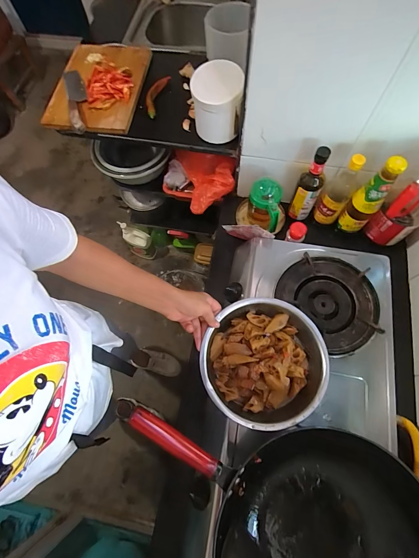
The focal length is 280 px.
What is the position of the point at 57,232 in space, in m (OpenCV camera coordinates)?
(-0.190, -0.058, 0.349)

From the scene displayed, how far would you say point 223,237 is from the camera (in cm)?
80.6

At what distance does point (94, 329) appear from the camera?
1.660ft

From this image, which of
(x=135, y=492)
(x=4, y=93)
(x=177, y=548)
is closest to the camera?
(x=177, y=548)

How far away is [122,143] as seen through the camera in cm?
95.5

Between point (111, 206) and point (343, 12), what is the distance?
1.397 metres

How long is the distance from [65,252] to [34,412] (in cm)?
19.3

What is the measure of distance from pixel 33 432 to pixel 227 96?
672 mm

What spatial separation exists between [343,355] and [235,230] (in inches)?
15.10

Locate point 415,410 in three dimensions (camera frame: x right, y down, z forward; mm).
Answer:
(533, 339, 726)

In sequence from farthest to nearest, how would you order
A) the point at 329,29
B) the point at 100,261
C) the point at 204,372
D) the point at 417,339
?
the point at 417,339
the point at 329,29
the point at 204,372
the point at 100,261

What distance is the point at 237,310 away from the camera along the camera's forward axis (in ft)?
1.894

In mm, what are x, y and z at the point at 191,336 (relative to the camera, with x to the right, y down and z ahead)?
(-86, 270, 1313)

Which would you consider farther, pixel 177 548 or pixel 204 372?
pixel 177 548

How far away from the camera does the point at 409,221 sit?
26.70 inches

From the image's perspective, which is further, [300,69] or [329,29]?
[300,69]

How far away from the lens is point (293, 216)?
0.797 metres

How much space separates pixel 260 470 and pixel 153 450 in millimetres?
876

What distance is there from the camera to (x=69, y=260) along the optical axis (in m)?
0.457

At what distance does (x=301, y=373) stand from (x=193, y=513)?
3.036 feet

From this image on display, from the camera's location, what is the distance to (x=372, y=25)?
1.732 ft

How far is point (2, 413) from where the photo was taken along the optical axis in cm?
24.1

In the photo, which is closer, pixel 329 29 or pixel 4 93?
pixel 329 29
